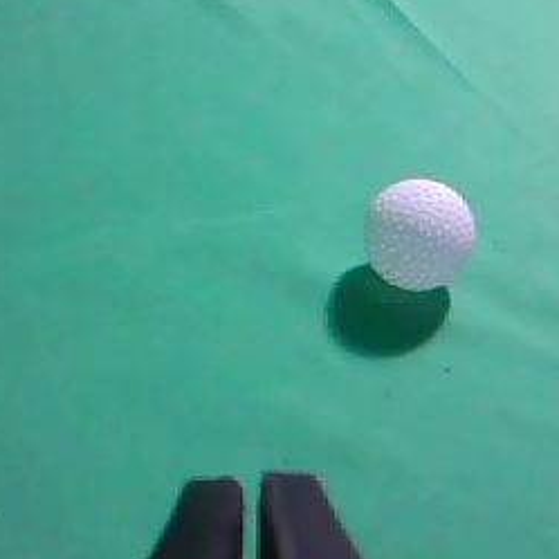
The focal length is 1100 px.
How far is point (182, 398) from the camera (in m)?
0.358
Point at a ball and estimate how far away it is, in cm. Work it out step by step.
Position in the image: (420, 218)
Opposite edges: (420, 180), (420, 290)
Span in pixels = 290 - 180 = 110 px
Actual span: about 3.8 cm
Distance from the camera = focal length * actual span / span in pixels = 1100 * 3.8 / 110 = 38.0 cm
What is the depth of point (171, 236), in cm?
42.1
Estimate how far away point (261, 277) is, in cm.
40.5
